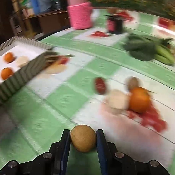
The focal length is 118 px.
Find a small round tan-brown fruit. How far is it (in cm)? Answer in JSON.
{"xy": [83, 138], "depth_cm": 10.4}
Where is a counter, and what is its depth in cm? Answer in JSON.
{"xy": [44, 124], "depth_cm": 15.1}
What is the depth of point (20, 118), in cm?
16.0
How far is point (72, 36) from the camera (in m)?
0.34
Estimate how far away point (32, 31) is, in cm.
167.8
